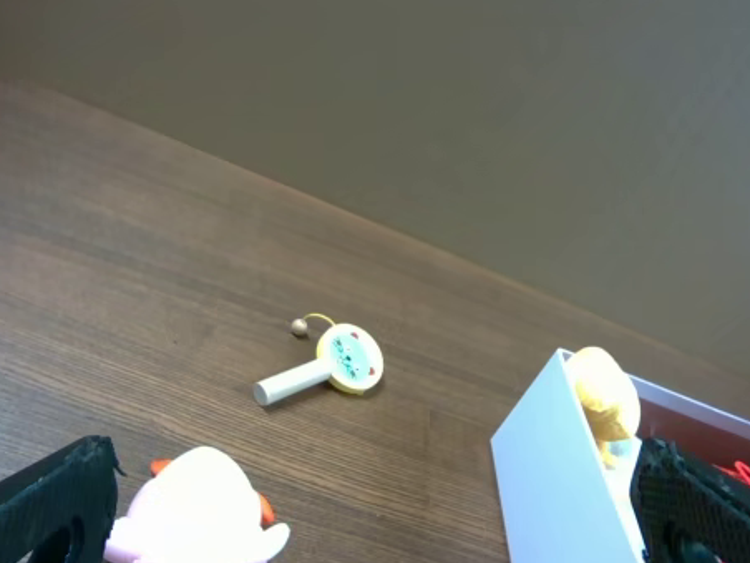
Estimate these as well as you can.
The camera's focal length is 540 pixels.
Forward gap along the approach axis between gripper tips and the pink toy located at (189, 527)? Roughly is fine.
That'd be 7 cm.
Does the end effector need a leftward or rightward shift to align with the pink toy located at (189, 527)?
left
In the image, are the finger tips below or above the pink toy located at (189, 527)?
The finger tips appear above the pink toy located at (189, 527) in the image.
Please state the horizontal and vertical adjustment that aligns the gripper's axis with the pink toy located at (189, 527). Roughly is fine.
It's 7 cm left and 11 cm down in the gripper's frame.
